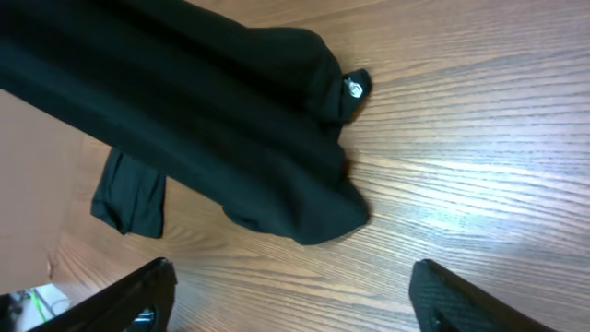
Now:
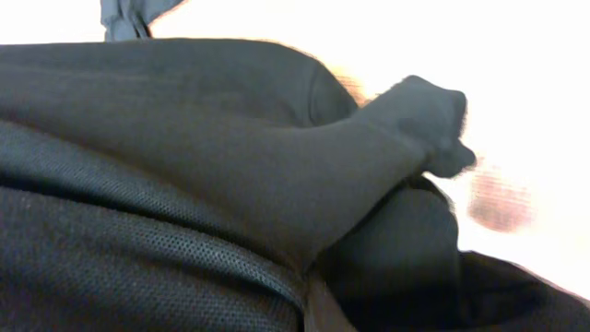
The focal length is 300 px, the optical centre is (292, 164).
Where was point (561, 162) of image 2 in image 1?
[518, 238]
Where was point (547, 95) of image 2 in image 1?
[493, 180]
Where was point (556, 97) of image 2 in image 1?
[501, 181]
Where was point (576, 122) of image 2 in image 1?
[521, 202]
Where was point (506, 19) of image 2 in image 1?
[452, 122]
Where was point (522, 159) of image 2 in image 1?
[485, 235]
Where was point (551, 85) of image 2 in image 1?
[495, 172]
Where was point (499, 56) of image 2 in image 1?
[451, 150]
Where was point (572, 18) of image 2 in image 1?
[498, 123]
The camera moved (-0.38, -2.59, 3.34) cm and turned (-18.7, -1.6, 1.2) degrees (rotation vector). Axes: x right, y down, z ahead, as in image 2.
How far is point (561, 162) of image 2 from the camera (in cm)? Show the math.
In image 1: (518, 238)
Lens distortion: small
Without the rotation = (518, 238) rotated by (18.7, 1.6, -1.2) degrees = (526, 134)
Parallax in x = 526 - 561 = -35 px
Pixels from centre = 526 - 292 = 234 px
Depth = (focal length * move right - pixels from centre * move ahead) / parallax = (300 * (-0.38) - 234 * 3.34) / (-35) = (-114 - 781.56) / (-35) = -895.56 / (-35) = 25.6 cm
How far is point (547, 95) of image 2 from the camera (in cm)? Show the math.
In image 1: (493, 180)
Lens distortion: small
Without the rotation = (493, 180) rotated by (18.7, 1.6, -1.2) degrees = (513, 75)
Parallax in x = 513 - 547 = -34 px
Pixels from centre = 513 - 292 = 221 px
Depth = (focal length * move right - pixels from centre * move ahead) / parallax = (300 * (-0.38) - 221 * 3.34) / (-34) = (-114 - 738.14) / (-34) = -852.14 / (-34) = 25.1 cm
